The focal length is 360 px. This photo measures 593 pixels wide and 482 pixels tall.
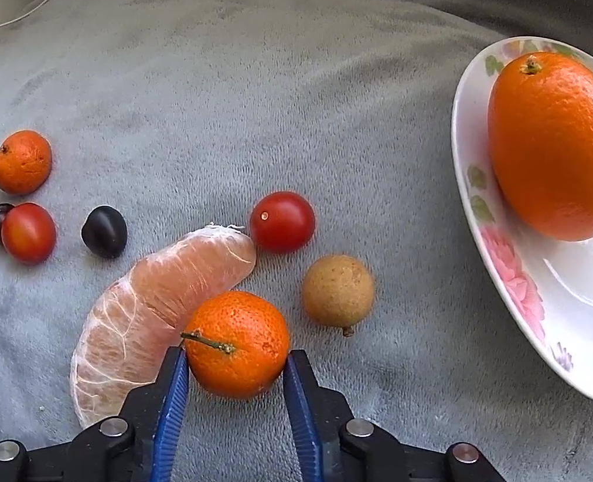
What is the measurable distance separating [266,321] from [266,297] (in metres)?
0.03

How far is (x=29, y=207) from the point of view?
0.15 m

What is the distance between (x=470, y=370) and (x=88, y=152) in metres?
0.22

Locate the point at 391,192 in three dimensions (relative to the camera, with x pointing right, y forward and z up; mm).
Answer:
(41, 152, 21)

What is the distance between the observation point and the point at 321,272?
122 millimetres

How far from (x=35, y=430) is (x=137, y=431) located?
4.61 inches

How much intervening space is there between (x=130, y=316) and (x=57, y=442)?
0.08 meters

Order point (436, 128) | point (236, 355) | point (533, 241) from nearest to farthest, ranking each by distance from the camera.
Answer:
1. point (236, 355)
2. point (533, 241)
3. point (436, 128)

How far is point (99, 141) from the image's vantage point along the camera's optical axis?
17.9cm

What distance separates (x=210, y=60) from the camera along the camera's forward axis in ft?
0.61

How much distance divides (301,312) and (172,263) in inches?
2.11

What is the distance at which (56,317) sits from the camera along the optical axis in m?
0.15

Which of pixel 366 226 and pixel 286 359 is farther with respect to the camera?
pixel 366 226

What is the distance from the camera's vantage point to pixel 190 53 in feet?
0.62

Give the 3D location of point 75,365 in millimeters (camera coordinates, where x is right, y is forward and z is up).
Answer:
(-85, 115, -48)

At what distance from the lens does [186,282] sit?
13.3 centimetres

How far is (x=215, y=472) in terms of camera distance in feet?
0.39

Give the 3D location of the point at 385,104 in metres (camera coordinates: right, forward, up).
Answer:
(0.046, 0.166, 0.067)

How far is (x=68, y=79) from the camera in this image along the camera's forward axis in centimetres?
19.9

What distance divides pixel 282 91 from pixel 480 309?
0.14m

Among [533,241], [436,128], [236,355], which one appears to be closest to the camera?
[236,355]

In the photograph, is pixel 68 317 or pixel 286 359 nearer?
pixel 286 359

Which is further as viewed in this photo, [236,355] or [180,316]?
[180,316]
